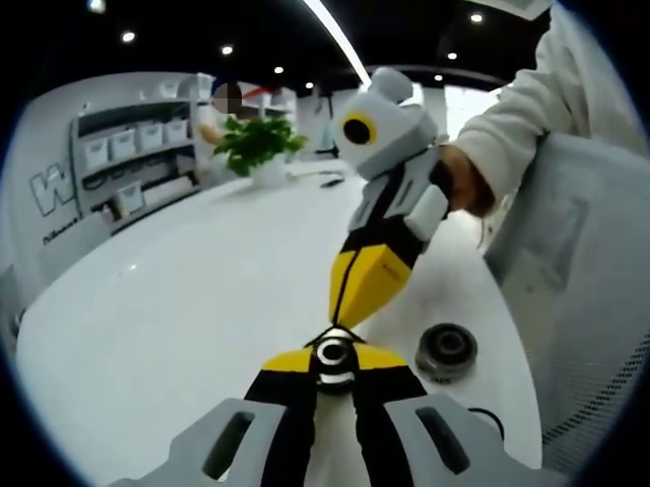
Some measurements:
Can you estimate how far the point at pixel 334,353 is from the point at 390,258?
2.7 in

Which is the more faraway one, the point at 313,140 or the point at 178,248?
the point at 313,140

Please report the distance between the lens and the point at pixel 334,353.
4.8 in

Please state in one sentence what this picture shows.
The picture shows a wide-angle view of a white table in an indoor workspace, where a person in a white sleeve holds a grey, black and yellow gripper device near the camera's own gripper.

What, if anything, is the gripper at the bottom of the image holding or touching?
It is holding a small black and silver ring-shaped object between its jaws.

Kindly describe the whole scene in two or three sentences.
A large white table with rounded edges fills much of an indoor room with a dark ceiling and bright lights. In the foreground are two grey, black and yellow gripper devices, one of them held by a person in a white sleeve, and a dark round object rests on the table nearby. A leafy green plant in a white pot stands towards the back, with shelves holding white bins along the wall and a grey mesh-backed chair on the right.

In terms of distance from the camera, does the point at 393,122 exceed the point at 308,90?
no

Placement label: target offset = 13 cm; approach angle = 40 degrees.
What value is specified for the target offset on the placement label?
The specified target offset is 13 cm.

